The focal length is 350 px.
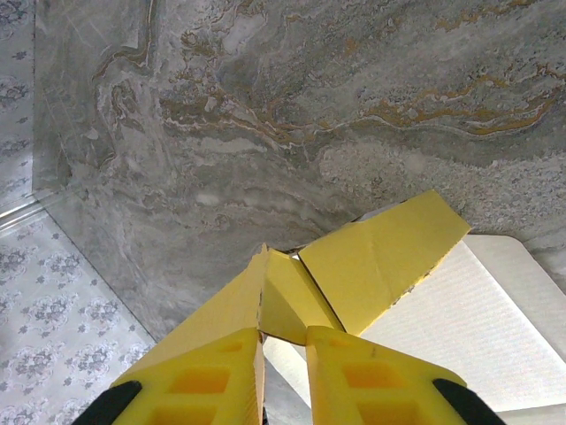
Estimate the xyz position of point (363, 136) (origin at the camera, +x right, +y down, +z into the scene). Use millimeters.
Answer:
(48, -46, 208)

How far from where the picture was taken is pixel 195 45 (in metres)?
0.25

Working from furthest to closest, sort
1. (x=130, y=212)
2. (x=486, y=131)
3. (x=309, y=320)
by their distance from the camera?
1. (x=130, y=212)
2. (x=486, y=131)
3. (x=309, y=320)

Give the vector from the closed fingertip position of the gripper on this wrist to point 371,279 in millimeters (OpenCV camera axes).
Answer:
(31, -11, 33)

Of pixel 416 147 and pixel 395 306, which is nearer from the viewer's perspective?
pixel 416 147

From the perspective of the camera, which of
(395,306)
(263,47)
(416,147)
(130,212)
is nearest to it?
(416,147)

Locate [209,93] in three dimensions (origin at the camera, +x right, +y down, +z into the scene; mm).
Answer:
(-57, -91, 262)

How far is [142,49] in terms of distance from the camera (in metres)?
0.28

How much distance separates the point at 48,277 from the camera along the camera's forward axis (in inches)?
24.98

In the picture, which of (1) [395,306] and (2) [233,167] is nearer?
(1) [395,306]

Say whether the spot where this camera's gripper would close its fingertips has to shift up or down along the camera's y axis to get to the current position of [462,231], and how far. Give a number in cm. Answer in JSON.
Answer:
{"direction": "up", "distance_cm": 2.5}

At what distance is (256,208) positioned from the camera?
298 mm

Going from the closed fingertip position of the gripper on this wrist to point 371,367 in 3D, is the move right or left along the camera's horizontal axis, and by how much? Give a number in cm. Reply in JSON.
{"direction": "right", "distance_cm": 1.7}

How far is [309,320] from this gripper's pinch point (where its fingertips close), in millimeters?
11

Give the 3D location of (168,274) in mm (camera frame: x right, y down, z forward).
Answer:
(-158, 85, 472)

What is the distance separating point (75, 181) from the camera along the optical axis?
0.50m

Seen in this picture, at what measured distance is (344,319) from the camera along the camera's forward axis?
111mm

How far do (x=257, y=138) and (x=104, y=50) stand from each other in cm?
17.6

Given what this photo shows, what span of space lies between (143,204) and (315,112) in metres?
0.27

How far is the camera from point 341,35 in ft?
0.61

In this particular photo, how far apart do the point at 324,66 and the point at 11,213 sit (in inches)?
26.72

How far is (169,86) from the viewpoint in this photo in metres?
0.28

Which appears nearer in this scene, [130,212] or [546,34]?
[546,34]

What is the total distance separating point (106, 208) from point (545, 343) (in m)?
0.50

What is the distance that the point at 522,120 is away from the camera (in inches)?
6.24

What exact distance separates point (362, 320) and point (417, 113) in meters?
0.12

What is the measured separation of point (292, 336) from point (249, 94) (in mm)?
189
